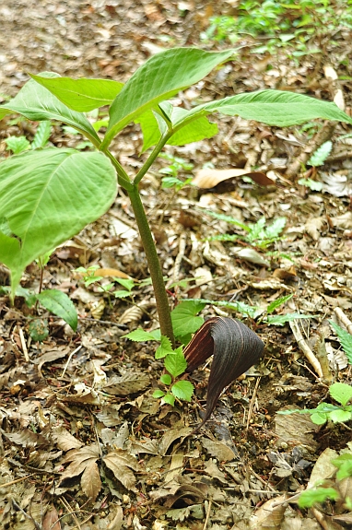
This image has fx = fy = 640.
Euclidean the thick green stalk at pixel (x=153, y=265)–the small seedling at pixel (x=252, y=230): 28.5 cm
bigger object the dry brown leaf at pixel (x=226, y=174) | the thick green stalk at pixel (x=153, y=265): the thick green stalk
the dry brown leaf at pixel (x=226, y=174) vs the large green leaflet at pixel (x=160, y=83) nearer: the large green leaflet
